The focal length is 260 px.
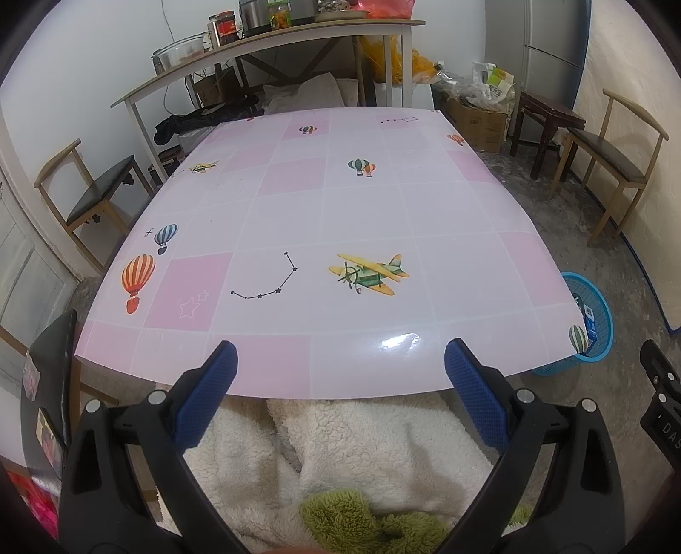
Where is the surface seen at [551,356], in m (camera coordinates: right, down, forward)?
(0.173, 0.071, 0.155)

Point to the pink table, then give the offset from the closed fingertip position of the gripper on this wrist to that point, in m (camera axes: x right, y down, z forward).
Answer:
(323,221), offset (-0.019, -0.088, 0.151)

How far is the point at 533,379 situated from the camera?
0.525 m

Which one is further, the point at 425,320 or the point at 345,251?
the point at 345,251

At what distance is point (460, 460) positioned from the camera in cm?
13.8

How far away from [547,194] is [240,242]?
1.446 meters

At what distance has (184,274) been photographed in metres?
0.254

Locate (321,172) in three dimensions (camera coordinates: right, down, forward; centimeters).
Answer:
(-2.9, -14.0, 35.3)

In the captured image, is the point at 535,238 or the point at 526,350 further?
the point at 535,238

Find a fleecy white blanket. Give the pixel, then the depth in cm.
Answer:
(361, 443), 15.4 cm

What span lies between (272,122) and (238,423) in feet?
2.034

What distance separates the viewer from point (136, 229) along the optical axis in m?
0.330

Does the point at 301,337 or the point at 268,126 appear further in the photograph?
the point at 268,126

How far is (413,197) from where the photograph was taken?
295 millimetres

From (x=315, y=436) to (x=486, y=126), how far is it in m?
1.594

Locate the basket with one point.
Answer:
(596, 315)

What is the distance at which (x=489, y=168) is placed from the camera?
3.822 feet

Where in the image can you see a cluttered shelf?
(264, 47)

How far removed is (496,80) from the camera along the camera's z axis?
1.162 metres

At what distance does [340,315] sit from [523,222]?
0.244m

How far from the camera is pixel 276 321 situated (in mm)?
210
